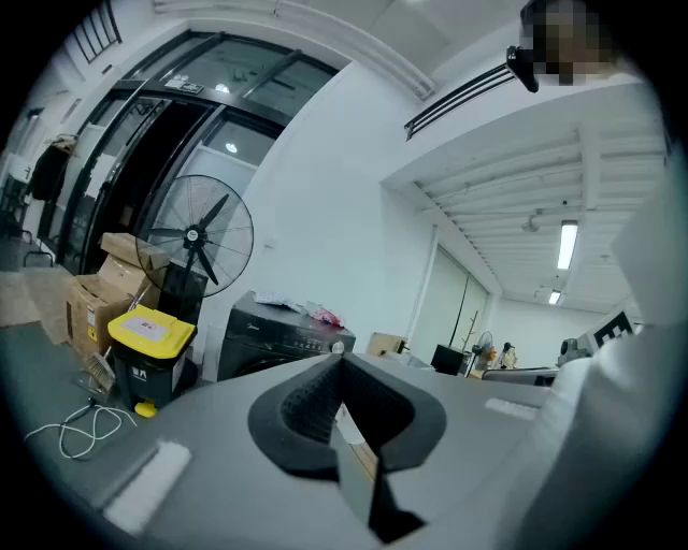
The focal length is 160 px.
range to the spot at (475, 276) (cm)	326
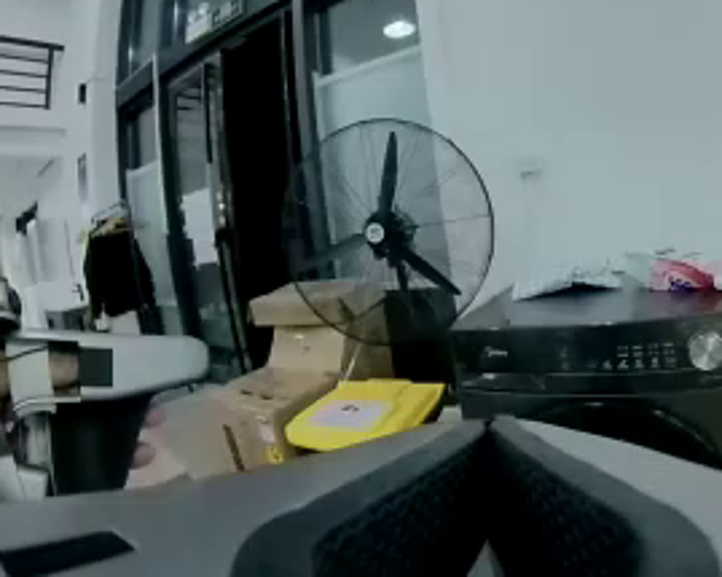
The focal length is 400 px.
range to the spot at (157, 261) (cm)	350
